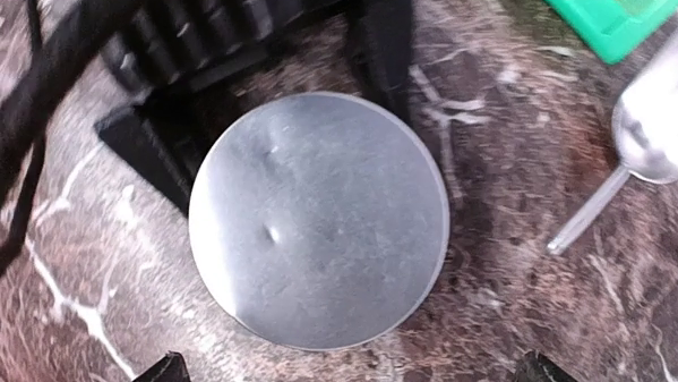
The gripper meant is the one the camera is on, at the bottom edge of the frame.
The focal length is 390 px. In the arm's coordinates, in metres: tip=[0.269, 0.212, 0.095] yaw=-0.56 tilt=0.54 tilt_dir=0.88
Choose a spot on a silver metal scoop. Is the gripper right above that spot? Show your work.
Silver metal scoop: at (670, 111)
Where the gripper would land: (348, 354)
Offset right in the picture: about 0.182 m
Offset up in the picture: about 0.096 m
Picture right, in the arm's axes = (cos(yaw), sin(yaw)) = (cos(-0.56), sin(-0.56)) = (0.847, -0.531)
Picture up, in the arm's axes = (-sin(yaw), cos(yaw)) = (0.531, 0.847)
Move = offset right * picture right + offset up * picture up = 0.182 * (0.847, -0.531) + 0.096 * (0.531, 0.847) = (0.205, -0.015) m
New position = tip + move = (0.269, 0.212) + (0.205, -0.015) = (0.474, 0.197) m
Length of the move = sqrt(0.205^2 + (-0.015)^2) = 0.206 m
Lined up (within 0.02 m)? 0.206 >= 0.02, so no
